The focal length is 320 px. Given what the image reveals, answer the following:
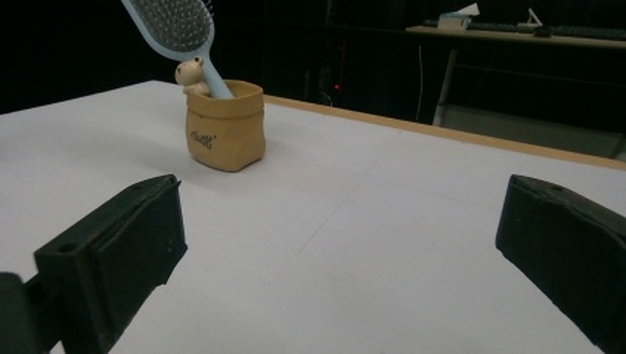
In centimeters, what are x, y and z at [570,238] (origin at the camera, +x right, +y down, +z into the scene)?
(5.6, 1.3, 7.0)

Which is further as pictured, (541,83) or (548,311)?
(541,83)

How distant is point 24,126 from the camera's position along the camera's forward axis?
1.366 feet

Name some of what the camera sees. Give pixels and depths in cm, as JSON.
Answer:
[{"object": "light blue hairbrush", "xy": [173, 30], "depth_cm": 31.2}, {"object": "small tan pot", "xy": [223, 127], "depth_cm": 30.5}]

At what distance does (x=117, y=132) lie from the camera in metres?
0.412

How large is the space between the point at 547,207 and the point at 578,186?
0.342 metres

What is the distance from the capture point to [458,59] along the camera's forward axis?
151.9 centimetres

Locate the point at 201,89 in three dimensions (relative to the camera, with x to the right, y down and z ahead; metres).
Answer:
(-0.108, -0.086, 0.313)

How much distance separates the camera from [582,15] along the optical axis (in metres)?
1.248

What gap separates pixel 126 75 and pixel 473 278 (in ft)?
3.928

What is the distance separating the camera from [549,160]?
39.0cm

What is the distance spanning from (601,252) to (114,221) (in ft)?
0.316

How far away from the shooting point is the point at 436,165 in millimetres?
360

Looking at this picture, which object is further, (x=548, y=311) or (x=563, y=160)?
(x=563, y=160)

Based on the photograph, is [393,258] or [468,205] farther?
[468,205]

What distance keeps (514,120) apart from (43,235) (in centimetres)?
174.6

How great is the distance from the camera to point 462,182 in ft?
1.087

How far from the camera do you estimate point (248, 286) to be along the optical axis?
20.2 cm
